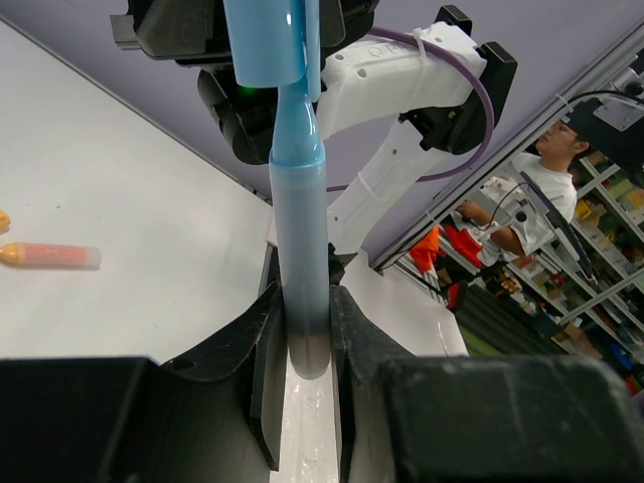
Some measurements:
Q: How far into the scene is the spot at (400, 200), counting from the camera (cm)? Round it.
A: 89cm.
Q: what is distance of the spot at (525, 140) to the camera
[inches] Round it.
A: 30in.
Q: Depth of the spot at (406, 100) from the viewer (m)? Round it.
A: 0.35m.
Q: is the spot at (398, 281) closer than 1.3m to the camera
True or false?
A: True.
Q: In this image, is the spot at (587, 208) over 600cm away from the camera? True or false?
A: False.
